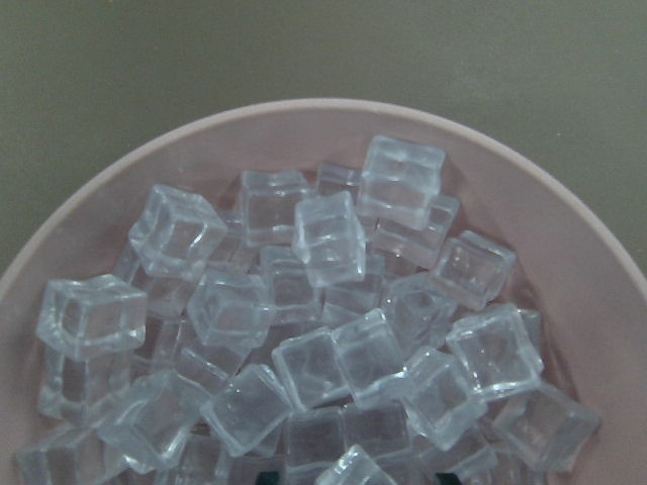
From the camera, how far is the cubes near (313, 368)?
Maybe 16.0 cm.

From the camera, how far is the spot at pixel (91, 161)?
Maybe 24.6 cm.

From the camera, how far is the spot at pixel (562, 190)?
Maybe 13.7 cm.

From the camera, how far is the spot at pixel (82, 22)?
Maybe 26.6 cm.

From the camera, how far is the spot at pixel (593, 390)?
Maybe 15.7 cm.

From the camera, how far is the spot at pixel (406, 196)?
Maybe 15.1 cm.

